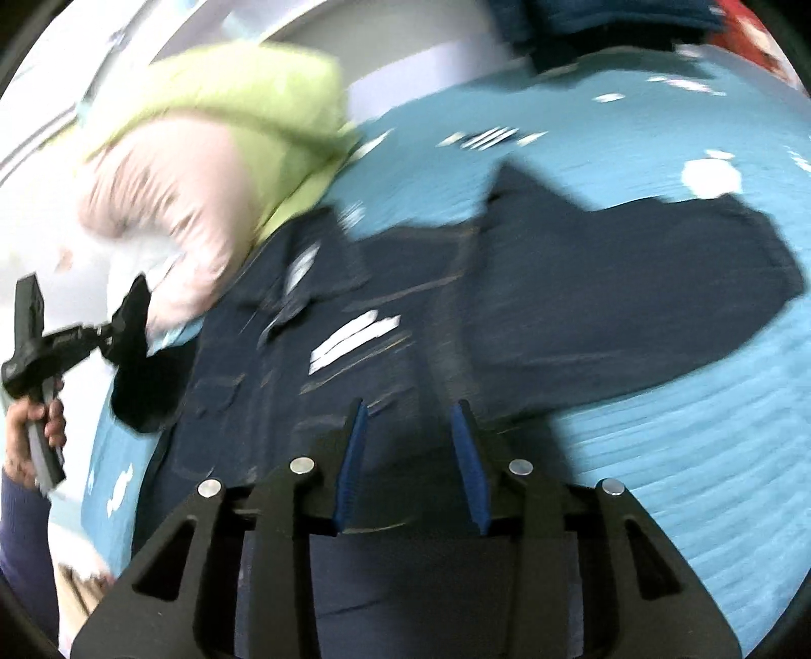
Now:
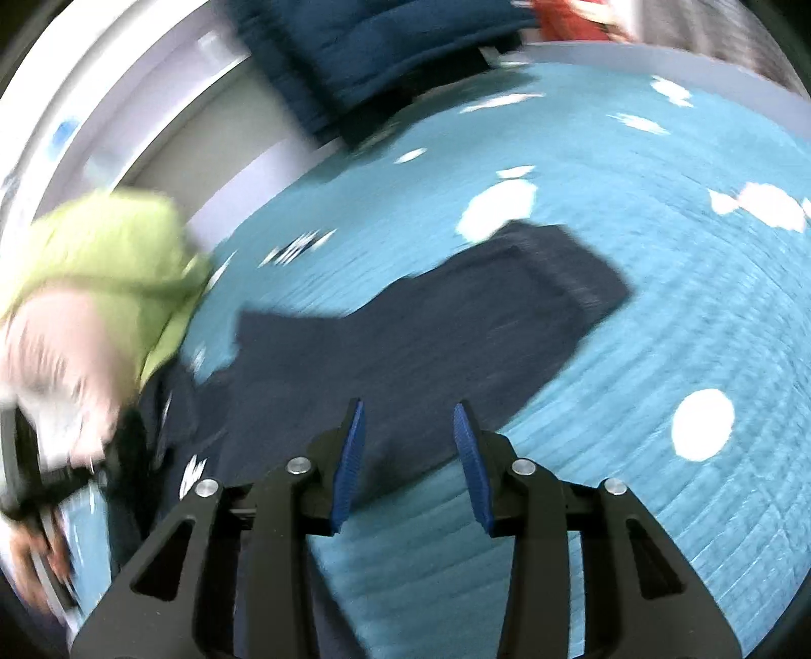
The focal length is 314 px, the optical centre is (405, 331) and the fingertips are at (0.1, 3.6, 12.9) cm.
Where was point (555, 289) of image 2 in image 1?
[773, 260]
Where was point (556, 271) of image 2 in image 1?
[773, 247]
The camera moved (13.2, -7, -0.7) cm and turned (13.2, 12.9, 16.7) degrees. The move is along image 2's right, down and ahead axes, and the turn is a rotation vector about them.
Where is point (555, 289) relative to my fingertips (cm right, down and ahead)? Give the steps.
Match in image 1: (773, 260)
Lens distortion: too large to triangulate
Estimated depth ≈ 18.3 cm
Right of the camera ≈ 9.6 cm
Down from the camera ≈ -2.6 cm
Offset = (right, down, depth) − fingertips = (9.6, -2.6, 18.3) − (0.1, 3.6, 12.9) = (9.5, -6.2, 5.4) cm
Between the fingers? no
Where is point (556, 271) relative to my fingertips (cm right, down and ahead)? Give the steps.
Match in image 1: (773, 247)
Lens distortion: too large to triangulate
Estimated depth ≈ 19.0 cm
Right of the camera ≈ 10.1 cm
Down from the camera ≈ -4.0 cm
Offset = (right, down, depth) − fingertips = (10.1, -4.0, 19.0) − (0.1, 3.6, 12.9) = (10.0, -7.6, 6.1) cm
Between the fingers? no
